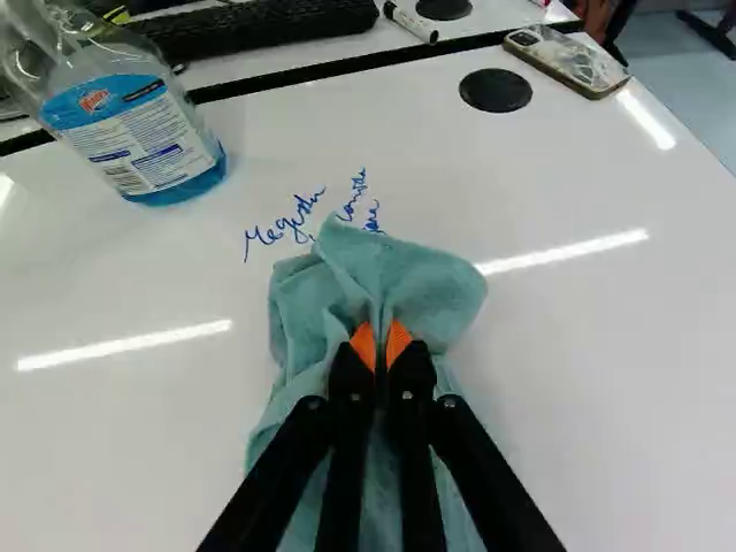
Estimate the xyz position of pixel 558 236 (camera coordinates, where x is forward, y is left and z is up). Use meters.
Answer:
(0.256, -0.168, 0.046)

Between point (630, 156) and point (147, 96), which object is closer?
point (147, 96)

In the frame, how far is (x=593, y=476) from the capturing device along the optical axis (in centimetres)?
17.8

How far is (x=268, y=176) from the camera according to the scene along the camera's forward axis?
30.5 centimetres

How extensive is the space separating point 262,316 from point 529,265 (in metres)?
0.24

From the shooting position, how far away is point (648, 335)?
0.703 feet

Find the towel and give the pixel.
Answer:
[401,276]

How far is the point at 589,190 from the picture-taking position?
27.6 cm

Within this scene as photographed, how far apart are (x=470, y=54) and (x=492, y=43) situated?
0.05m

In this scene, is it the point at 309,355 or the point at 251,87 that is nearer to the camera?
the point at 309,355

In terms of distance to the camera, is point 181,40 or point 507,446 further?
point 181,40

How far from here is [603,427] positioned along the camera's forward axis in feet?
0.62

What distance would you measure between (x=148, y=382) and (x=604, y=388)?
35.1 cm

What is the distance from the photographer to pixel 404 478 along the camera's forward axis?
0.307ft

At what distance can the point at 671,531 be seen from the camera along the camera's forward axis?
159 mm

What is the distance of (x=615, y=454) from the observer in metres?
0.18

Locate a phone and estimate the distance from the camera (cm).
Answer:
[567,59], 35.0 cm

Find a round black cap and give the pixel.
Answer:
(496, 91)

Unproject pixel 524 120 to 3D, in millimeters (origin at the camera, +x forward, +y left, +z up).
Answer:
(322, -173, 196)

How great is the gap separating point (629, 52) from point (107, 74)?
8.473ft
